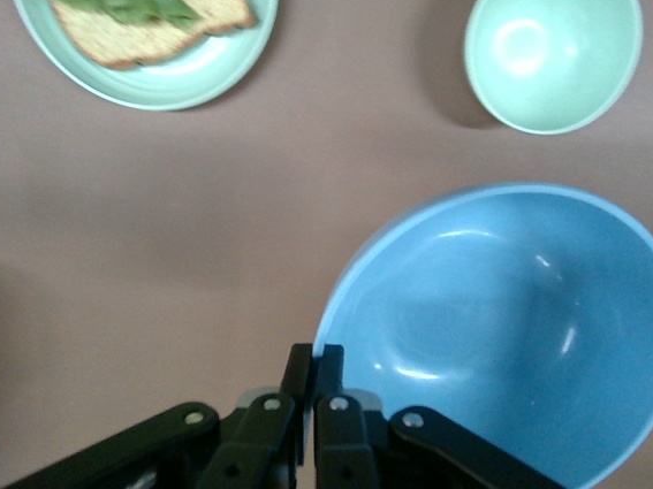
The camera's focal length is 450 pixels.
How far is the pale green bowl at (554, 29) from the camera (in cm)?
35.6
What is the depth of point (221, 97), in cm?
38.5
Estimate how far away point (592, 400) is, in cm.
17.5
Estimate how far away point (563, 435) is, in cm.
17.8
